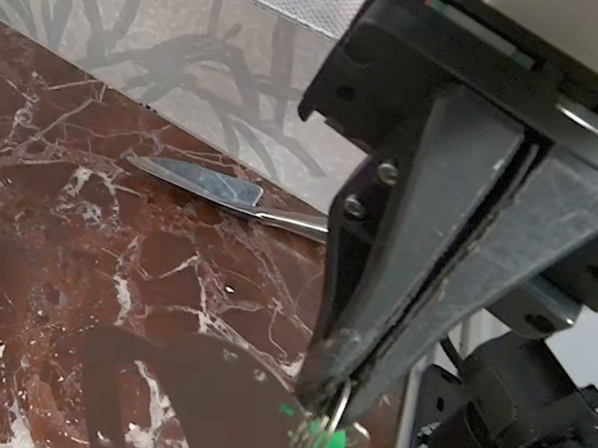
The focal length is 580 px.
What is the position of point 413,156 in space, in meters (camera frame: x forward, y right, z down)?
(0.163, 0.025, -0.016)

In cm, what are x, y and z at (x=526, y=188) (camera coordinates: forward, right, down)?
(16.2, 4.8, -0.8)

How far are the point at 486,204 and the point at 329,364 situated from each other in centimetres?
5.3

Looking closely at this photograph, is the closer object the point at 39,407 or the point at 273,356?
the point at 39,407

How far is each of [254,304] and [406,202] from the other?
0.462m

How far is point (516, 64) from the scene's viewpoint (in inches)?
6.72

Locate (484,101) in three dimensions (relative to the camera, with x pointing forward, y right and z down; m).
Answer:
(0.165, 0.041, -0.028)

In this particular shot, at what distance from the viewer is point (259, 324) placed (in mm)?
591

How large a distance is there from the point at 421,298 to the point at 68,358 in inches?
15.04

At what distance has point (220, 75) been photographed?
2.615 feet

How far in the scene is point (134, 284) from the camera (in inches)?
21.60

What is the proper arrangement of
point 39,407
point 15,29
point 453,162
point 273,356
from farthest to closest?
point 15,29 > point 273,356 > point 39,407 > point 453,162

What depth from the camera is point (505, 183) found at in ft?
0.543

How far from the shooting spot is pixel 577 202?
0.164 meters

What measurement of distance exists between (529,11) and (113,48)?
735 millimetres

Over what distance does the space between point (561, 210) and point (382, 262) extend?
0.040 m

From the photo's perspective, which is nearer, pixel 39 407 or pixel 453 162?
pixel 453 162

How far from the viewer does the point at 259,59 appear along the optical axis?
30.69 inches

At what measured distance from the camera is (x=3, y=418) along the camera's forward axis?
398 mm

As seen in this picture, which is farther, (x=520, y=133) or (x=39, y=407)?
(x=39, y=407)

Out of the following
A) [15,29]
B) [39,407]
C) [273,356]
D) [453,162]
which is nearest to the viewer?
[453,162]

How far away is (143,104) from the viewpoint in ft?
2.507

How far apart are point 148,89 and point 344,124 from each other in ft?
2.225
